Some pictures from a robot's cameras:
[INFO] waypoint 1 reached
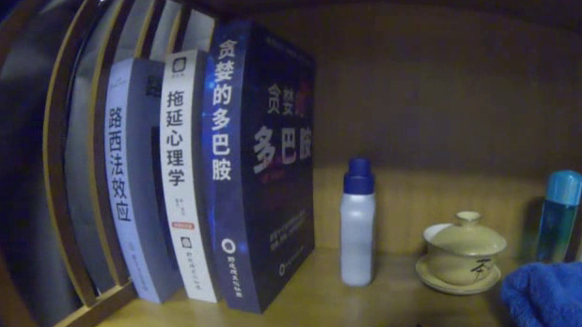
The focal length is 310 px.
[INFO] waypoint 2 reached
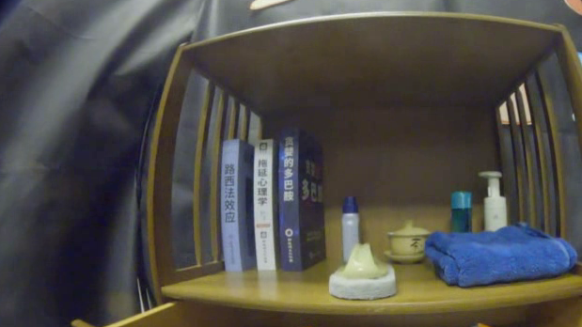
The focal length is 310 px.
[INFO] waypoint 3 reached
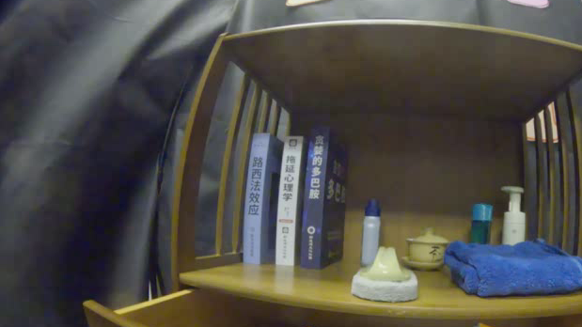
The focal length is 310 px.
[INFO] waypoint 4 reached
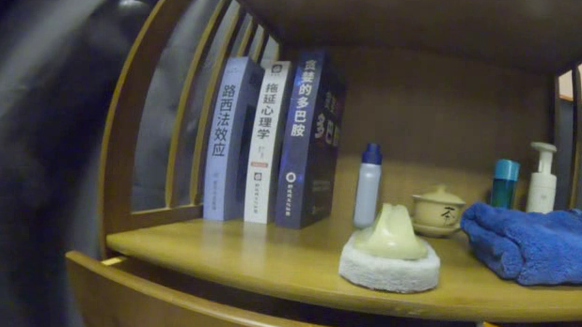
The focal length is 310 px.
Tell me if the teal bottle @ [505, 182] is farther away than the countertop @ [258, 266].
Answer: yes
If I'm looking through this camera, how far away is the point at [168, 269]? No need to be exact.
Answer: 22 cm
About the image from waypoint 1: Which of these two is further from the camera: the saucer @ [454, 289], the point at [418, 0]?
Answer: the point at [418, 0]
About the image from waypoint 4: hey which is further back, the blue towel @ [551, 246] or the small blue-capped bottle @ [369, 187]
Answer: the small blue-capped bottle
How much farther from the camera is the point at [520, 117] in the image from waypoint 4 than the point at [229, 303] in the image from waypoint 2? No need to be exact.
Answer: 13 cm
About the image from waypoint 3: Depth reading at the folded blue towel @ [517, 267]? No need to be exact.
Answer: 26 cm
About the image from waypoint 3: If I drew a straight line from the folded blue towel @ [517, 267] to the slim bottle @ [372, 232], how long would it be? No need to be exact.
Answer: 29 cm
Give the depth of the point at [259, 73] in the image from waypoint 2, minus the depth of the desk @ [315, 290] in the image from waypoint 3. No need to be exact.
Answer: 20 cm
